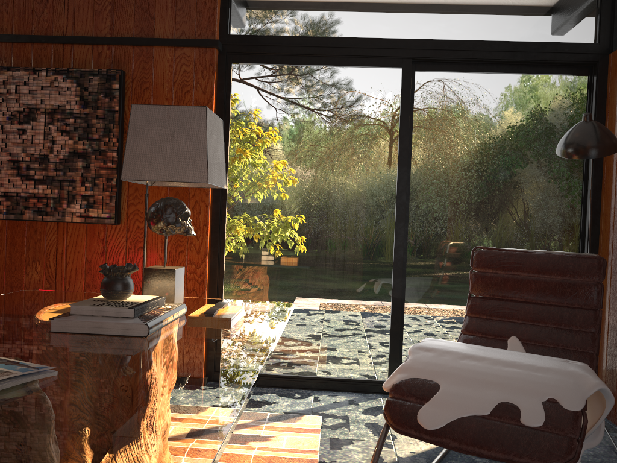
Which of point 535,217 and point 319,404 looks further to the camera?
point 535,217

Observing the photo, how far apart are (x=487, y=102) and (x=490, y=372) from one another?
1.85m

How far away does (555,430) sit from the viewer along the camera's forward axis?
4.89 feet

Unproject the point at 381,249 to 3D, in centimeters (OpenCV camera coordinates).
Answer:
(42, 11, 307)

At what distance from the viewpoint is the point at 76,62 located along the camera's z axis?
121 inches

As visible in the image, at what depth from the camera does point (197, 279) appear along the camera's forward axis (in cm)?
305

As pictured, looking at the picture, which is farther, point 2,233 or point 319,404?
point 2,233

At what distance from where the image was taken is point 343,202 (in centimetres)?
308

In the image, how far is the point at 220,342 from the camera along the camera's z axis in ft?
4.77

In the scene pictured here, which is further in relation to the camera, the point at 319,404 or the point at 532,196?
the point at 532,196

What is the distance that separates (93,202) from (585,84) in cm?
286

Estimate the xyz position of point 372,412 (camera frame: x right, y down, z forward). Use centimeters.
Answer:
(33, 94, 276)

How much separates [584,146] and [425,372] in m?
1.30

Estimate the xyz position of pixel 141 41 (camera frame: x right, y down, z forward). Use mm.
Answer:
(-946, -1072, 3023)

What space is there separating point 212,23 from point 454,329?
2224mm

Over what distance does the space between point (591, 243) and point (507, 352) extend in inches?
59.1

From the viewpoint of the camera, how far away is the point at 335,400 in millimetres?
2934

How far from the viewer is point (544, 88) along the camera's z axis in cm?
305

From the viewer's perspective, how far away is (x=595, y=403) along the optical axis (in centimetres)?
168

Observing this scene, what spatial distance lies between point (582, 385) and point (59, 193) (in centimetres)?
272

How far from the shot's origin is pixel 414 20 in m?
3.04
